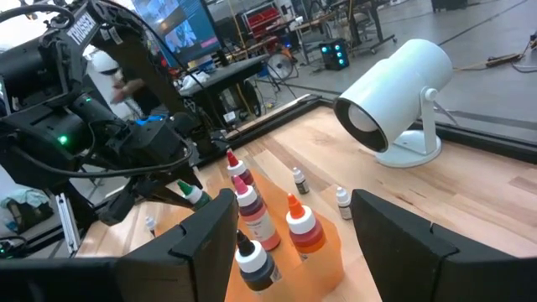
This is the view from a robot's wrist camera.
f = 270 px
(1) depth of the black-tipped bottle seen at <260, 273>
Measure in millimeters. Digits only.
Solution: 253
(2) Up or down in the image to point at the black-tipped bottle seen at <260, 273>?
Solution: down
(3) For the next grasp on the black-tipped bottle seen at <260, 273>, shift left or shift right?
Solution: left
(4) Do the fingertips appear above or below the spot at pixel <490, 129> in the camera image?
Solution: below
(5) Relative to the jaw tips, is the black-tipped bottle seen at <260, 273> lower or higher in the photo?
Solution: lower
